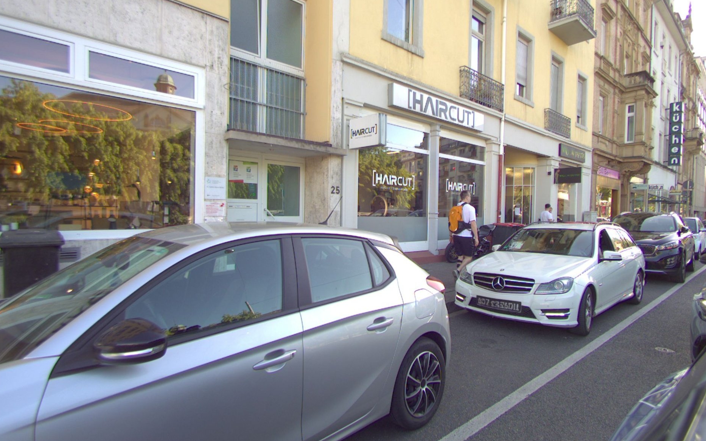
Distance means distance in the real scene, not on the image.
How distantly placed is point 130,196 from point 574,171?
15.7 metres

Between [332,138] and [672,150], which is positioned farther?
[672,150]

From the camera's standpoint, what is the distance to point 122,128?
10.9 meters

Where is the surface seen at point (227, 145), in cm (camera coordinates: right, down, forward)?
(-209, -121, 622)

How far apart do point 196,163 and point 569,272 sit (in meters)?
5.59

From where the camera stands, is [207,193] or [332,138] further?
[332,138]

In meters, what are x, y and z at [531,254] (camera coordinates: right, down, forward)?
(2.61, 0.48, 5.56)

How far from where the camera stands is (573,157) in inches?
650

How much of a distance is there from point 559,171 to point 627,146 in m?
9.36

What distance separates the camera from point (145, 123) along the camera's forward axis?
9.23 m

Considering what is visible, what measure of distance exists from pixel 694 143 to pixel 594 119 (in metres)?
27.0

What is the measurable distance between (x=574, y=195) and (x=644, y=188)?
10732mm

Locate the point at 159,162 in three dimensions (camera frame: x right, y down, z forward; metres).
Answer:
(-4.30, -1.23, 8.25)

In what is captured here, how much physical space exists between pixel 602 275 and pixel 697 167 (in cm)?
4862

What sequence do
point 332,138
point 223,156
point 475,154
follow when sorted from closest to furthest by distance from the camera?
point 223,156 → point 332,138 → point 475,154

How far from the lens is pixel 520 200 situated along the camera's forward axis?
15510mm

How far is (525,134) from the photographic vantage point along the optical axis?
1334 centimetres

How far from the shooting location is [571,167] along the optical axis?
1497 cm

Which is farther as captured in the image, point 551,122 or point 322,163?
point 551,122

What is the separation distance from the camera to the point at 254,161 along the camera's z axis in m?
7.49

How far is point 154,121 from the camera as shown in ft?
28.2

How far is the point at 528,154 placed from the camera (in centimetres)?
1529

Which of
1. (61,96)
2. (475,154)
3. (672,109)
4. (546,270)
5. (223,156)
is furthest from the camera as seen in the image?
(672,109)
